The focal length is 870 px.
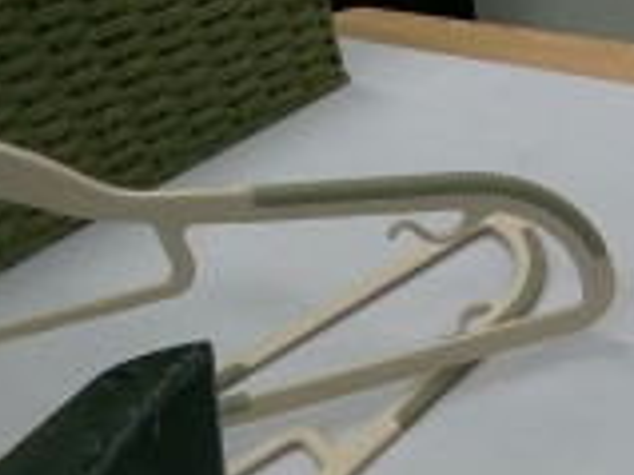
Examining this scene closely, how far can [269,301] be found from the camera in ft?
1.27

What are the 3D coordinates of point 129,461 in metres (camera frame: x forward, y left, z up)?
(0.079, 0.016, -0.020)

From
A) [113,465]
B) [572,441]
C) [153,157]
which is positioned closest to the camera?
[113,465]

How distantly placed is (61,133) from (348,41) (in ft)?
0.81

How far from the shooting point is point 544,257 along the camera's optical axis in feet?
1.15

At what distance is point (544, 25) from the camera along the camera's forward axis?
180.0 cm

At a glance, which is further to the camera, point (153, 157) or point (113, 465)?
point (153, 157)

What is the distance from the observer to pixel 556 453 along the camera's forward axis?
26.3 centimetres

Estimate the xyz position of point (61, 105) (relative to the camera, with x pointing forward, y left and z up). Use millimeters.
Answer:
(475, 123, 64)

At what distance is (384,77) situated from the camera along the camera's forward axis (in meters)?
0.57

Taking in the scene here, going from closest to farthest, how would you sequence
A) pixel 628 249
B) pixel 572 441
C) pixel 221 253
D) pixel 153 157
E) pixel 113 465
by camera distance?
pixel 113 465 → pixel 572 441 → pixel 628 249 → pixel 221 253 → pixel 153 157

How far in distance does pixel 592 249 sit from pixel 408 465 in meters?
0.10

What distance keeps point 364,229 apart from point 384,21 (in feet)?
1.06

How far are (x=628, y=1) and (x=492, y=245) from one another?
141.8 cm

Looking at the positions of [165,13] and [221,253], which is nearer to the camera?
[221,253]

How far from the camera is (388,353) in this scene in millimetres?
332

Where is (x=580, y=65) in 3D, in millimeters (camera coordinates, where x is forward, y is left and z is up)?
(555, -171, 112)

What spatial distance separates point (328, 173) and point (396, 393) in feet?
0.62

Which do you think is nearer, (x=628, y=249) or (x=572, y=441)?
(x=572, y=441)

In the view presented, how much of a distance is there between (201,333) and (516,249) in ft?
0.45

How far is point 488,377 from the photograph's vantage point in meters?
0.30

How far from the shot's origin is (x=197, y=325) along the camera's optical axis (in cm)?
38.6

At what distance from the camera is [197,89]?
0.52 m
